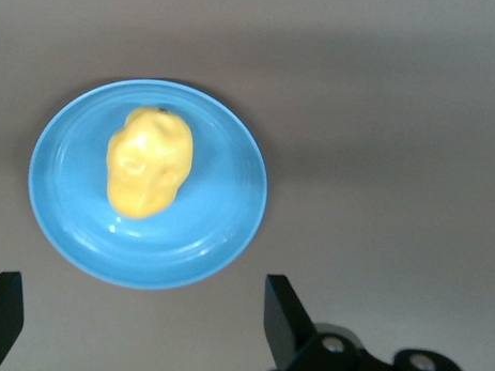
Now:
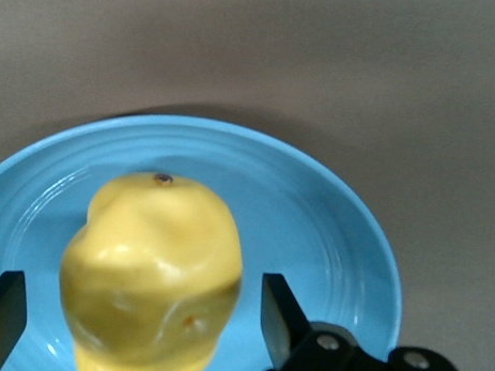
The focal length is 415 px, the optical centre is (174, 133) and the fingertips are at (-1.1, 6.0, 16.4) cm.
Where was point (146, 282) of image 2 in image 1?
[150, 152]
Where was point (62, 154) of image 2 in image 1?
[113, 93]
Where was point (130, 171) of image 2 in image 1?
[146, 106]
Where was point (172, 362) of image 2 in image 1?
[155, 190]
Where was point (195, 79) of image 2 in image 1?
[184, 67]
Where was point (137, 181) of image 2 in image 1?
[151, 109]
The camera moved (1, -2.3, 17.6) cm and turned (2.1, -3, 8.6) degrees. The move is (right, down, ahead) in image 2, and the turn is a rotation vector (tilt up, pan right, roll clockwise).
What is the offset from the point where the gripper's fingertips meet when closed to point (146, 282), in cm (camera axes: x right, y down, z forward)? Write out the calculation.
In image 1: (150, 152)
Lens distortion: small
With the camera's turn undone = (150, 152) rotated by (-2.1, 3, -8.6) degrees = (176, 169)
Shift in y = 169 - 282 = -113 px
Pixels from centre = 169 - 133 = 36 px
Depth = (focal length × move down - pixels from centre × move ahead) / shift = (415 × (-2.3) - 36 × 17.6) / (-113) = (-954.5 - 633.6) / (-113) = -1588.1 / (-113) = 14.1 cm
Right of the camera = (x - centre x) × depth / focal length = (146 - 174) × 14.1 / 415 = -1.0 cm
Down from the camera = (y - centre y) × depth / focal length = (282 - 133) × 14.1 / 415 = 5.1 cm
From the fingertips = (right, down, depth) - fingertips = (-1.0, 5.1, 14.1) - (-1.1, 6.0, 16.4) = (0.1, -0.9, -2.3) cm
Between the fingers? maybe
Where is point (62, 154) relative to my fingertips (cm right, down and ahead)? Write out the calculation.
In image 1: (113, 93)
Lens distortion: small
With the camera's turn undone = (113, 93) rotated by (-2.1, 3, -8.6) degrees = (131, 116)
Shift in x = 131 - 62 = 69 px
Pixels from centre = 131 - 174 = -43 px
Depth = (focal length × move right - pixels from centre × move ahead) / shift = (415 × 1 - (-43) × 17.6) / 69 = (415 - (-756.8)) / 69 = 1171.8 / 69 = 17.0 cm
Right of the camera = (x - centre x) × depth / focal length = (62 - 174) × 17.0 / 415 = -4.6 cm
Down from the camera = (y - centre y) × depth / focal length = (154 - 133) × 17.0 / 415 = 0.9 cm
From the fingertips = (right, down, depth) - fingertips = (-4.6, 0.9, 17.0) - (-1.1, 6.0, 16.4) = (-3.5, -5.1, 0.6) cm
Between the fingers? no
